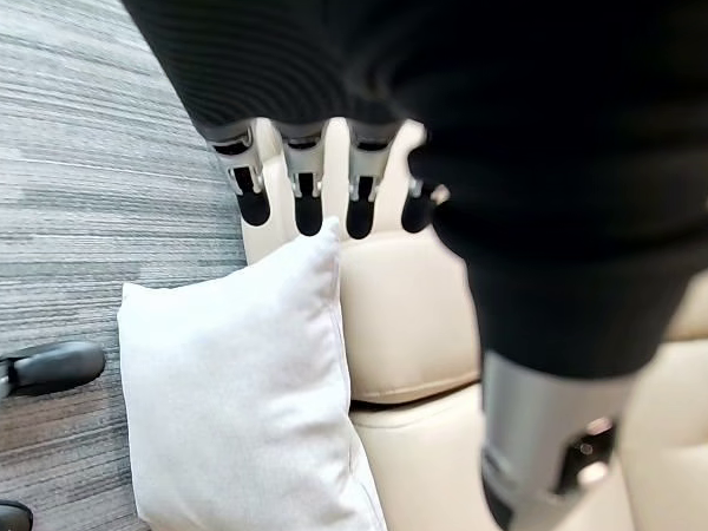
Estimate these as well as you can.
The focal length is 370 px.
depth of the spot at (506, 504) ... 7.1 centimetres.
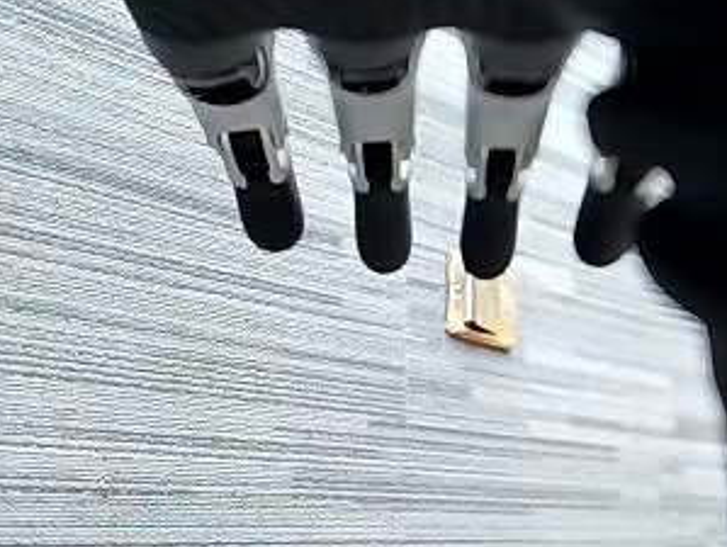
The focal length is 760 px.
depth of the spot at (234, 285) ... 72.6 centimetres.
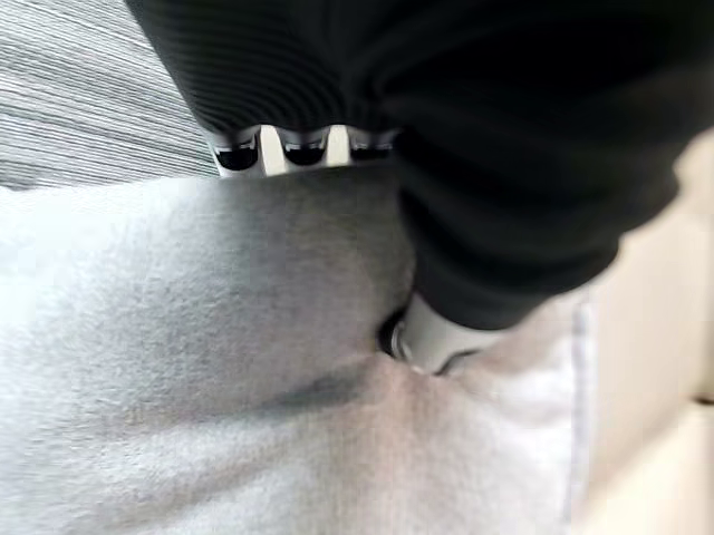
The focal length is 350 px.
depth of the spot at (457, 235) ... 6.2 centimetres.
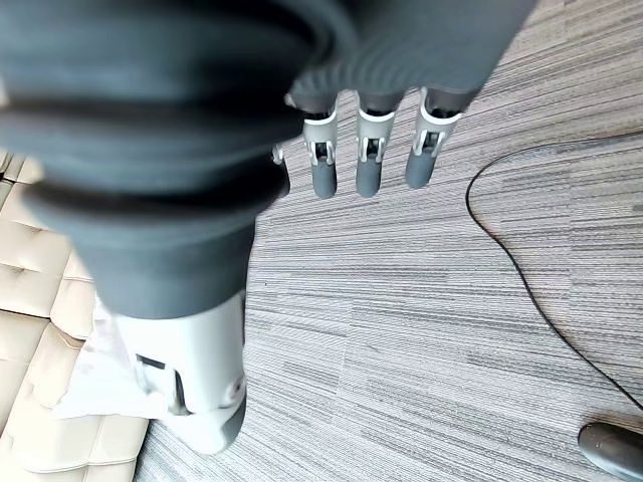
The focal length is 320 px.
depth of the spot at (89, 343) ... 100.4 centimetres.
